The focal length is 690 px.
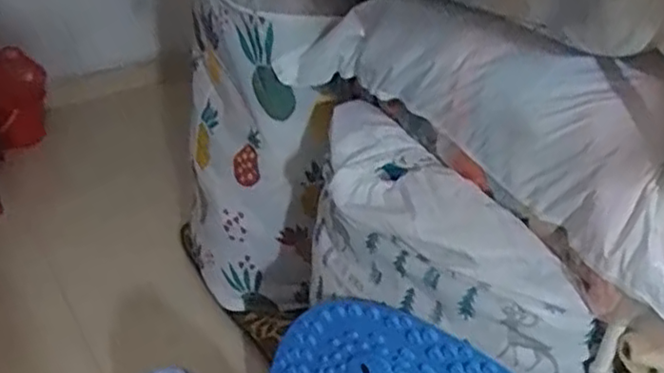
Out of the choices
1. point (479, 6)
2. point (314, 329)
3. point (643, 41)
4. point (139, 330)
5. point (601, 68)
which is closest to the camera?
point (643, 41)

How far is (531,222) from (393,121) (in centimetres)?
28.9

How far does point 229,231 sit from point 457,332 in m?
0.665

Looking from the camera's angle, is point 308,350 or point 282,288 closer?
point 308,350

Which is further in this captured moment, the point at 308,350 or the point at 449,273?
the point at 308,350

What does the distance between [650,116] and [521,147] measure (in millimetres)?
132

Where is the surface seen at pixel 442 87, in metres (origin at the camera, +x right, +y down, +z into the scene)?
(0.133, -0.119, 0.825)

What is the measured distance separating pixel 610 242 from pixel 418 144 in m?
0.333

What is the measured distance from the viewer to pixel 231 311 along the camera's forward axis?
1461 millimetres

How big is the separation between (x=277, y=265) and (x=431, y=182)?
0.603 meters

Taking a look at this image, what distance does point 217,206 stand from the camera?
4.492 feet

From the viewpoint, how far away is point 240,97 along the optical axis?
4.236 feet

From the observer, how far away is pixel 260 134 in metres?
1.202

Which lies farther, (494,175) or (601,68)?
(494,175)

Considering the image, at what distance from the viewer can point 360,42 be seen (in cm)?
98.6

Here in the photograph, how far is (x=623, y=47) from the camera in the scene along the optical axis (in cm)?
59.3

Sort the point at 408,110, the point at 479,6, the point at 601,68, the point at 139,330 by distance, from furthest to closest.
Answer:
the point at 139,330
the point at 408,110
the point at 479,6
the point at 601,68

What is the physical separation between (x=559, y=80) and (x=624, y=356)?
0.291 meters

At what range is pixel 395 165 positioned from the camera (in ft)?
2.972

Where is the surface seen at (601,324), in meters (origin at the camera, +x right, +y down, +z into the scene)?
(0.287, 0.147, 0.727)

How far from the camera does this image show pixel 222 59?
1238 mm

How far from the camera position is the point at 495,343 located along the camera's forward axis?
2.534ft

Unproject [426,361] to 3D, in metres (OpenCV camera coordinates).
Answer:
(0.117, 0.216, 0.855)
